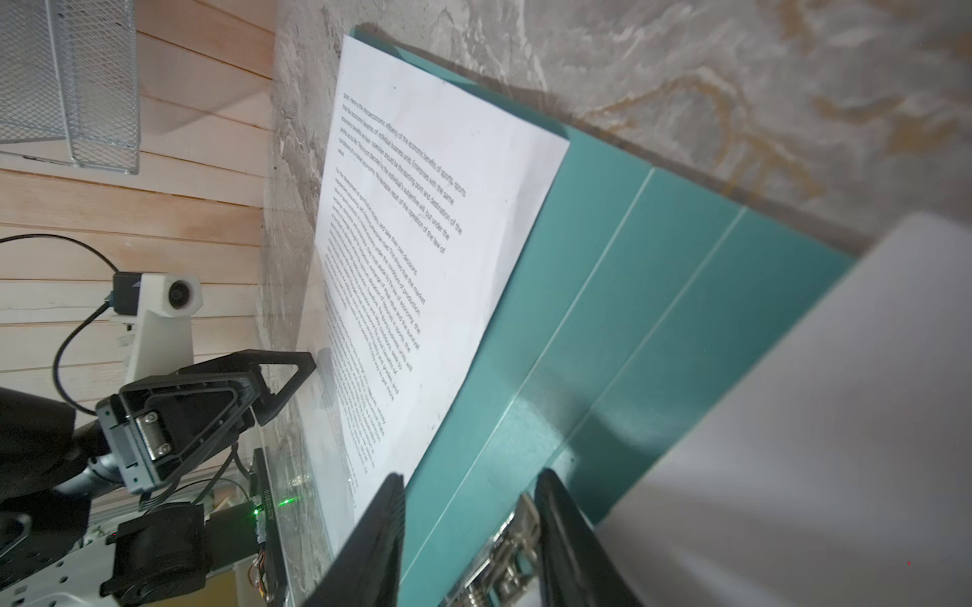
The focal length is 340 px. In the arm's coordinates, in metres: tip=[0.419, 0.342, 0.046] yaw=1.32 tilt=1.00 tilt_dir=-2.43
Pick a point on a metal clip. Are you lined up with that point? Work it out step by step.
Metal clip: at (510, 546)
Spot straight below the gripper: (518, 466)
Error right in the image: about -0.002 m
Error up in the image: about -0.024 m
Image right, in the arm's axes = (cos(yaw), sin(yaw)) = (cos(1.32), sin(1.32)) = (0.248, 0.969)
Image up, in the arm's axes = (-sin(yaw), cos(yaw)) = (-0.969, 0.248)
Move = error right * image right + error up * image up = -0.002 * (0.248, 0.969) + (-0.024) * (-0.969, 0.248) = (0.023, -0.008) m
Target = tip + move = (0.419, 0.342) + (0.023, -0.008) = (0.442, 0.334) m
Length of the move = sqrt(0.023^2 + (-0.008)^2) = 0.024 m
Lined up (within 0.02 m)? 0.024 >= 0.02, so no
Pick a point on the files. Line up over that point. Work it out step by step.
Files: at (421, 209)
Spot straight below the gripper: (518, 466)
Error right in the image: about -0.056 m
Error up in the image: about 0.091 m
Image right, in the arm's axes = (cos(yaw), sin(yaw)) = (cos(1.32), sin(1.32)) = (0.248, 0.969)
Image up, in the arm's axes = (-sin(yaw), cos(yaw)) = (-0.969, 0.248)
Move = error right * image right + error up * image up = -0.056 * (0.248, 0.969) + 0.091 * (-0.969, 0.248) = (-0.102, -0.032) m
Target = tip + move = (0.419, 0.342) + (-0.102, -0.032) = (0.317, 0.310) m
Length of the move = sqrt((-0.102)^2 + (-0.032)^2) = 0.107 m
Already lined up (within 0.02 m)? 0.107 >= 0.02, so no
